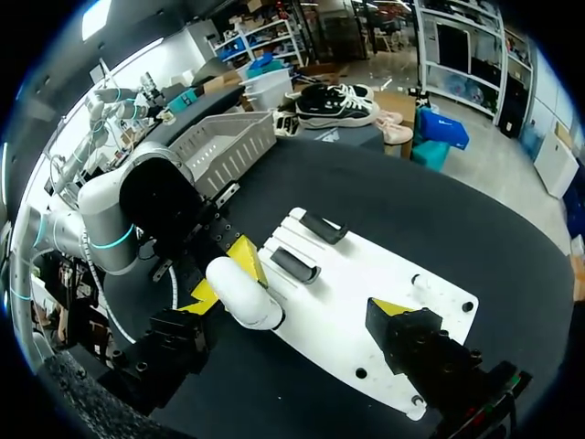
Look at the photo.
Under 400 millimetres from the camera, the surface at (298, 323)?
Yep.
Could you estimate how far the surface at (413, 222) is from the camera? Report lengths in mm. Leave out the unit.
235
How far away from the viewer does the surface at (324, 336) sit? Report lengths in mm. Leave out the unit.
189
Give the depth of the surface at (308, 377) relative to the camera. Report lengths in mm. Leave out the unit.
173
So which is further, the surface at (253, 90) or the surface at (271, 382)?
surface at (253, 90)
Guess how far the surface at (344, 380) is from the lens. Report lengths in mm. Leave out the unit.
156
